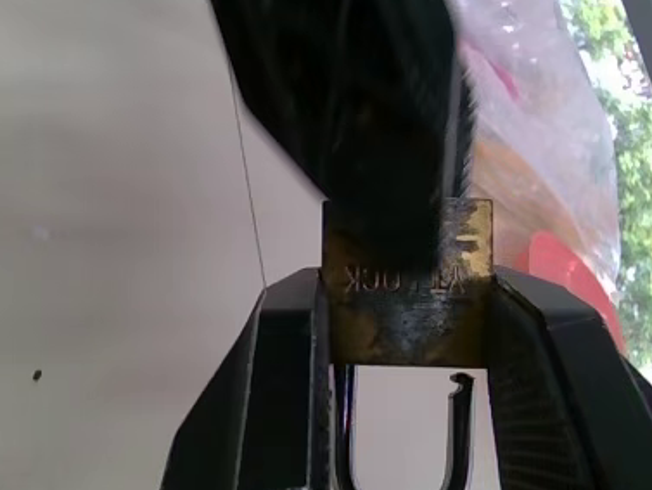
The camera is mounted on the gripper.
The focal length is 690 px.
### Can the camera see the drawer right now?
no

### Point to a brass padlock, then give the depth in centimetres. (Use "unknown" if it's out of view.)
407,302, 10 cm

